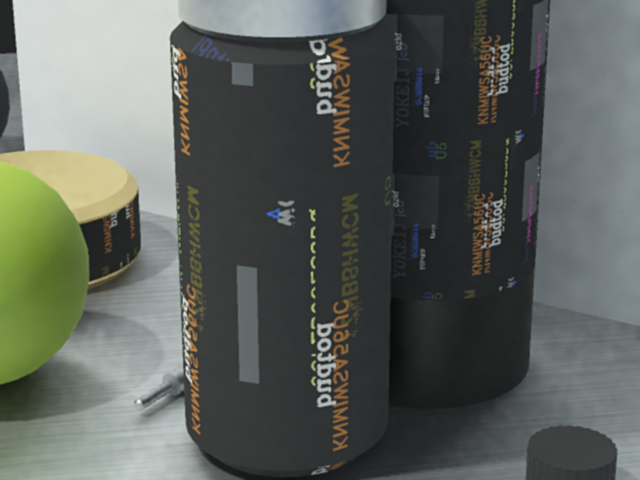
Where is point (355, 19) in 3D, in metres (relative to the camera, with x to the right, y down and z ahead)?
(0.010, -0.061, 0.415)

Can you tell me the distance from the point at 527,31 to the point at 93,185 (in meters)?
0.212

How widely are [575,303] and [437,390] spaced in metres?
0.097

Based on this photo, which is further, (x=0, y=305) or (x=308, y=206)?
(x=0, y=305)

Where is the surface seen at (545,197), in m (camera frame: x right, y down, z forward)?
(0.085, -0.016, 0.567)

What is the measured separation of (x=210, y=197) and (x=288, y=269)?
1.20 inches

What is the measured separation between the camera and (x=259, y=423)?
1.482 feet

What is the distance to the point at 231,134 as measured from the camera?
1.376 feet

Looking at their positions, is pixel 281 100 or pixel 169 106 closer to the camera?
pixel 281 100

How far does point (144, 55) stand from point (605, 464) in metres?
0.295

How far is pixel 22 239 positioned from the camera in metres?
0.486

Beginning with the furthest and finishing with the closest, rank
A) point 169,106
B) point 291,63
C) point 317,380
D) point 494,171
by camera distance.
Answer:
point 169,106 > point 494,171 > point 317,380 > point 291,63

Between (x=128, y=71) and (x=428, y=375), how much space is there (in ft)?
0.745

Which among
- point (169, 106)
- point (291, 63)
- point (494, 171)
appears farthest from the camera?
point (169, 106)

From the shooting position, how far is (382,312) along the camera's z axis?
458 mm

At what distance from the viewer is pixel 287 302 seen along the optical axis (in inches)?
17.16

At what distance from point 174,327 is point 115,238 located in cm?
5.3

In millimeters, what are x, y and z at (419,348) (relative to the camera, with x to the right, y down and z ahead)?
(33, 36, 497)

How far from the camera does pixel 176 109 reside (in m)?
0.436

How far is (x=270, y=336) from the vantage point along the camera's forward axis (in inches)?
17.33

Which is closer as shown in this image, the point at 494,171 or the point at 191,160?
the point at 191,160

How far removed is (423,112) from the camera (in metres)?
0.466

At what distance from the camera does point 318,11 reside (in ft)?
1.338
